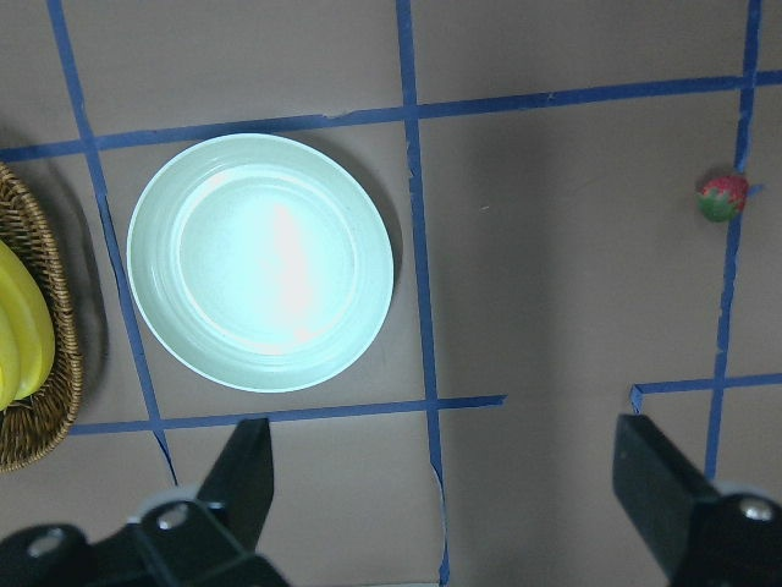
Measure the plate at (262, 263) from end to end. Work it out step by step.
Physical span ≈ 19.7 cm
Opposite edges: (128, 263), (392, 263)
Span in the image = 392 - 128 = 264 px
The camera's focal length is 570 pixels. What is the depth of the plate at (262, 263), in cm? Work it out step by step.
Depth = focal length · physical span / span in the image = 570 · 19.7 / 264 = 42.5 cm
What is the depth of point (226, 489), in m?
0.11
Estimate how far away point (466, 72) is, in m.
0.40
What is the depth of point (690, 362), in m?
0.47
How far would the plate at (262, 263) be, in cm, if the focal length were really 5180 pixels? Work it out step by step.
Depth = focal length · physical span / span in the image = 5180 · 19.7 / 264 = 386.5 cm
